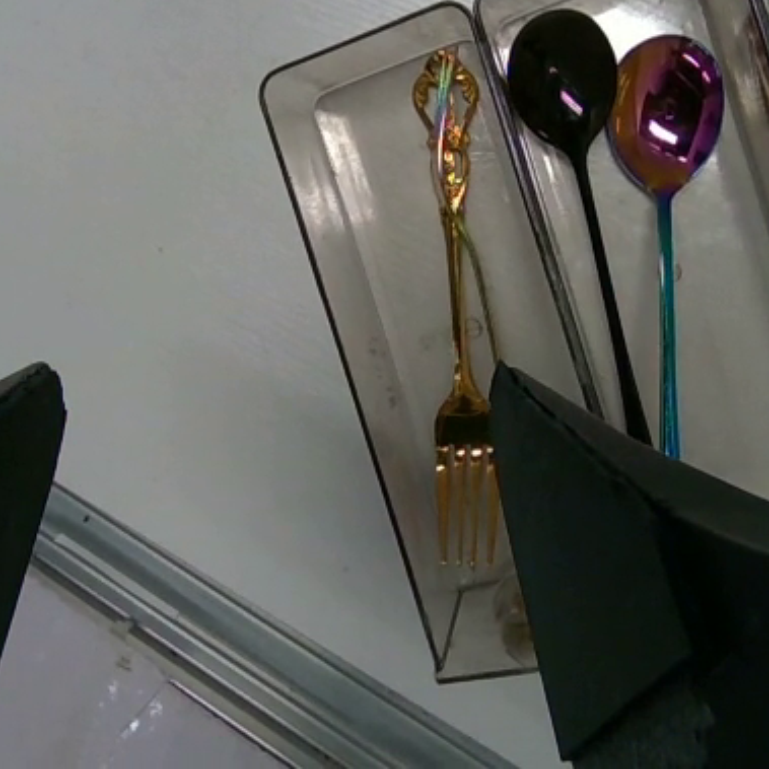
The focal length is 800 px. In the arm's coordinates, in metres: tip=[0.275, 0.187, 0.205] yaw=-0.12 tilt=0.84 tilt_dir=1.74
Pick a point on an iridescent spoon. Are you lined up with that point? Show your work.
Iridescent spoon: pixel (666, 120)
Spot straight below the gripper: (435, 296)
Gap right in the image ~ 0.085 m
Gap up in the image ~ 0.068 m
Image right, in the arm's axes = (cos(yaw), sin(yaw)) = (cos(-0.12), sin(-0.12)) = (0.993, -0.120)
Image up, in the arm's axes = (-sin(yaw), cos(yaw)) = (0.120, 0.993)
Move = gap right * image right + gap up * image up = 0.085 * (0.993, -0.120) + 0.068 * (0.120, 0.993) = (0.093, 0.057) m
New position = tip + move = (0.275, 0.187) + (0.093, 0.057) = (0.368, 0.244) m
Length of the move = sqrt(0.093**2 + 0.057**2) = 0.109 m
Lined up (within 0.02 m)? 0.109 >= 0.02, so no
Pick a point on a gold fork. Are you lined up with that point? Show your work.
Gold fork: pixel (463, 453)
Spot straight below the gripper: (435, 296)
Gap right in the image ~ 0.015 m
Gap up in the image ~ -0.063 m
Image right, in the arm's axes = (cos(yaw), sin(yaw)) = (cos(-0.12), sin(-0.12)) = (0.993, -0.120)
Image up, in the arm's axes = (-sin(yaw), cos(yaw)) = (0.120, 0.993)
Move = gap right * image right + gap up * image up = 0.015 * (0.993, -0.120) + (-0.063) * (0.120, 0.993) = (0.007, -0.064) m
New position = tip + move = (0.275, 0.187) + (0.007, -0.064) = (0.282, 0.123) m
Length of the move = sqrt(0.007**2 + (-0.064)**2) = 0.064 m
Lined up (within 0.02 m)? 0.064 >= 0.02, so no
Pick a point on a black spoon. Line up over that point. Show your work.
Black spoon: pixel (563, 70)
Spot straight below the gripper: (435, 296)
Gap right in the image ~ 0.048 m
Gap up in the image ~ 0.087 m
Image right, in the arm's axes = (cos(yaw), sin(yaw)) = (cos(-0.12), sin(-0.12)) = (0.993, -0.120)
Image up, in the arm's axes = (-sin(yaw), cos(yaw)) = (0.120, 0.993)
Move = gap right * image right + gap up * image up = 0.048 * (0.993, -0.120) + 0.087 * (0.120, 0.993) = (0.058, 0.081) m
New position = tip + move = (0.275, 0.187) + (0.058, 0.081) = (0.333, 0.268) m
Length of the move = sqrt(0.058**2 + 0.081**2) = 0.100 m
Lined up already (within 0.02 m)? 0.100 >= 0.02, so no
